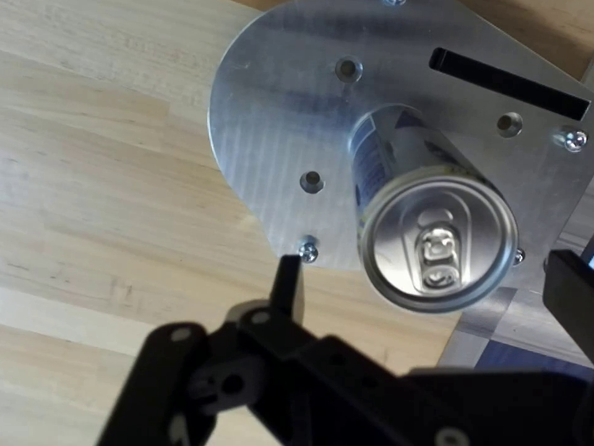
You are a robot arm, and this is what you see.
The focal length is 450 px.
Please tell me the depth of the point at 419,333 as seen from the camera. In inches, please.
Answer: 13.4 in
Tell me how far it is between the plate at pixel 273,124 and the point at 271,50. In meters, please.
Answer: 0.041 m
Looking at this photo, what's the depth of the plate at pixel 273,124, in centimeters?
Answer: 26.8 cm
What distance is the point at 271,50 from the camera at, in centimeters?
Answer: 25.2 cm
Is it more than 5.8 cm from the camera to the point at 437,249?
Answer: yes
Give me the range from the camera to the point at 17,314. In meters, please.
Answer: 0.362 m
